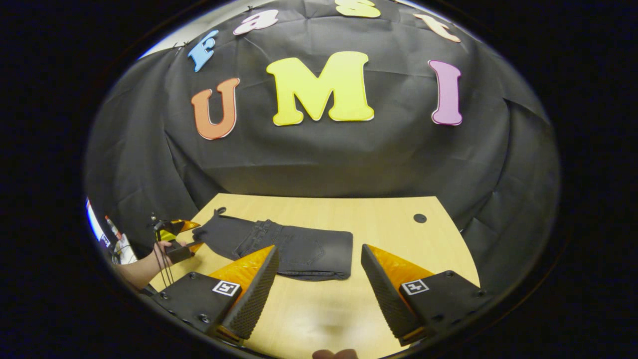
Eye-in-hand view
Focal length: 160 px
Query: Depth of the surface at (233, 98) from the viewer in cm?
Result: Roughly 50.0 centimeters
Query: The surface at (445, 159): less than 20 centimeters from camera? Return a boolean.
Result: False
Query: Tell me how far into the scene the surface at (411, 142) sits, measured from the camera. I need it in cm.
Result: Roughly 48.4 centimeters
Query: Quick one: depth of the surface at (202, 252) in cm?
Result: Roughly 41.6 centimeters
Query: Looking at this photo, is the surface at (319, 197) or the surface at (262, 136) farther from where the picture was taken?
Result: The surface at (319, 197)
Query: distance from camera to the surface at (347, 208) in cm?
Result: Roughly 61.9 centimeters
